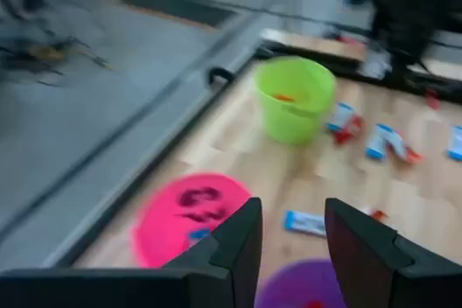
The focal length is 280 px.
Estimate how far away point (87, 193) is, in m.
1.538
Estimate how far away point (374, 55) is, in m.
0.749
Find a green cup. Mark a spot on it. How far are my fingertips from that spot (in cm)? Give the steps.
Where the fingertips would meet: at (294, 209), depth ≈ 11.0 cm
Green cup: at (292, 77), depth ≈ 59.2 cm
Forward = object depth − fingertip depth = 59.2 − 11.0 = 48.2 cm
Right of the fingertips ≈ 4.0 cm
Down from the fingertips ≈ -19.2 cm
Total distance = √(forward² + right² + down²) = √(48.2² + 4.0² + (-19.2)²) = 52.0 cm
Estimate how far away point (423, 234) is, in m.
0.440
